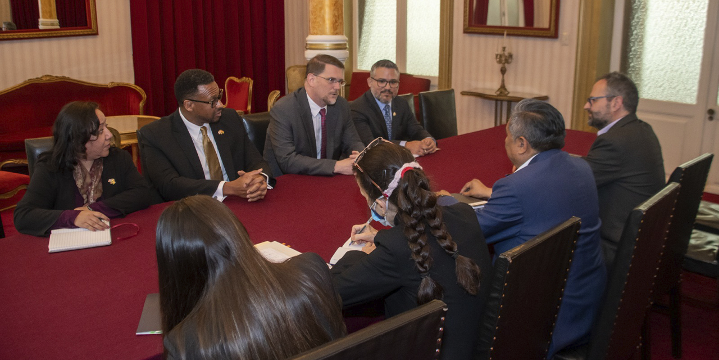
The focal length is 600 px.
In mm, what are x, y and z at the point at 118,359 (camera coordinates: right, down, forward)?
(-609, 453, 1520)

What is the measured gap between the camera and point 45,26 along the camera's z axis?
19.9ft

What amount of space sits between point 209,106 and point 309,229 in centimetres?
109

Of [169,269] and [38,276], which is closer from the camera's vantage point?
[169,269]

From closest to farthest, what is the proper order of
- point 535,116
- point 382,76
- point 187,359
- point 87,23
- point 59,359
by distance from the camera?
point 187,359, point 59,359, point 535,116, point 382,76, point 87,23

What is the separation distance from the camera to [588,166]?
230cm

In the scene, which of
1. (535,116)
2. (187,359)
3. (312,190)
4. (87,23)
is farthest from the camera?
(87,23)

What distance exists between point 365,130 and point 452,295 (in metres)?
2.58

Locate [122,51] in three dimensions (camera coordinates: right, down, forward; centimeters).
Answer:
(-262, -142, 665)

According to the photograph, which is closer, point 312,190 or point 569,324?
point 569,324

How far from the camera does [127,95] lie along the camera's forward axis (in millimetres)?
6371

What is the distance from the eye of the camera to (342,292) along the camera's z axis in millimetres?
1730

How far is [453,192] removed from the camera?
114 inches

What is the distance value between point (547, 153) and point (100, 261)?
1.70m

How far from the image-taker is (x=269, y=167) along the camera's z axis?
127 inches

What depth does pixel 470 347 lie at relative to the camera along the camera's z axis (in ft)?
5.92

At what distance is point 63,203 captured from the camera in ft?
8.59

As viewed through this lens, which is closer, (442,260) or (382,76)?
(442,260)

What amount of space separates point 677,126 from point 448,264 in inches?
180

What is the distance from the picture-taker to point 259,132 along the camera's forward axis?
375 cm

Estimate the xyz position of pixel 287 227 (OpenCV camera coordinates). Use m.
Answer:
(-0.29, 0.19, 2.44)

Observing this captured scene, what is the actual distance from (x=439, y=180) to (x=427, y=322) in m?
1.94

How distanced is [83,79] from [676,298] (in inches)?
232
